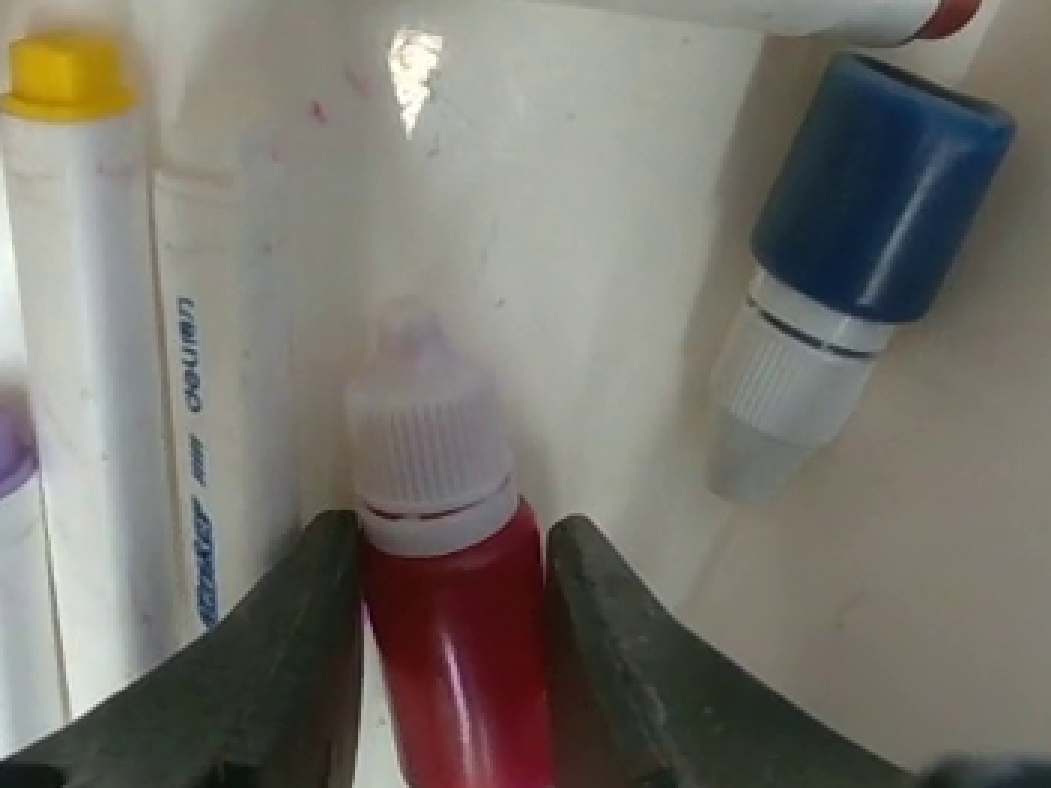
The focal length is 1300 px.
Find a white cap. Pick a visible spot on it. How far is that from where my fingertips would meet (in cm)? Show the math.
Where the fingertips would meet: at (453, 541), depth ≈ 14.9 cm
White cap: at (434, 479), depth ≈ 13.1 cm
Ahead = object depth - fingertip depth = 13.1 - 14.9 = -1.8 cm
Right of the fingertips ≈ -0.2 cm
Down from the fingertips ≈ -0.8 cm
Distance = √(ahead² + right² + down²) = √((-1.8)² + (-0.2)² + (-0.8)²) = 2.0 cm
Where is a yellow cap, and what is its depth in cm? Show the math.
Location: (64, 67)
Edges: (13, 76), (123, 76)
Apparent span = 123 - 13 = 110 px
Actual span ≈ 1.0 cm
Distance = focal length × actual span / apparent span = 1300 × 1.0 / 110 = 11.8 cm
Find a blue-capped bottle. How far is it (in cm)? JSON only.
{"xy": [882, 129], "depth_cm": 12.2}
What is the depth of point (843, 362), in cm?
13.5
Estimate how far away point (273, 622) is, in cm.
10.6
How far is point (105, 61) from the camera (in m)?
0.122
